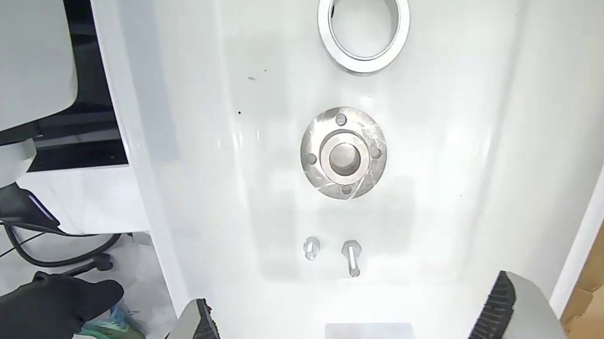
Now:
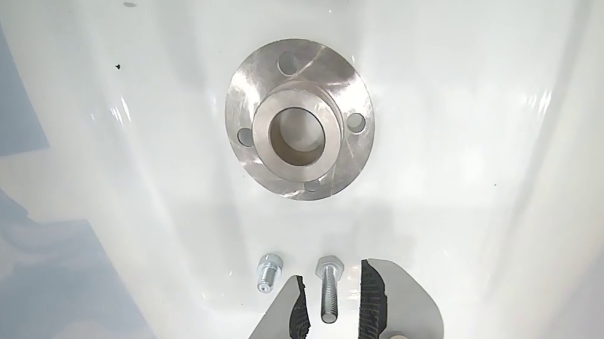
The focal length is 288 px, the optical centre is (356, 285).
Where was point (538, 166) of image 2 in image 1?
[487, 183]
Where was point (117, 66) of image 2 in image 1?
[239, 112]
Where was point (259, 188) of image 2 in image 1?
[313, 191]
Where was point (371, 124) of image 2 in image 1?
[384, 154]
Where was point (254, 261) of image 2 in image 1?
[301, 241]
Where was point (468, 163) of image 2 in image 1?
[443, 180]
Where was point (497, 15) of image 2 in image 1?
[457, 97]
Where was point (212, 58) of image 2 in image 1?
[296, 114]
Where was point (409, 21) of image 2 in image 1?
[408, 100]
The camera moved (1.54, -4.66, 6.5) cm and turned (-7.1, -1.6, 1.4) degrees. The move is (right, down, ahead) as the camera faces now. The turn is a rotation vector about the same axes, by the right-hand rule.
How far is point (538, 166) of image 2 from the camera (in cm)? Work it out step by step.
Same point in image 1: (487, 183)
Lens distortion: too large to triangulate
Depth ≈ 12.7 cm
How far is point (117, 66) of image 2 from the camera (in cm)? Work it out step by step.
Same point in image 1: (239, 112)
Lens distortion: too large to triangulate
Depth ≈ 9.6 cm
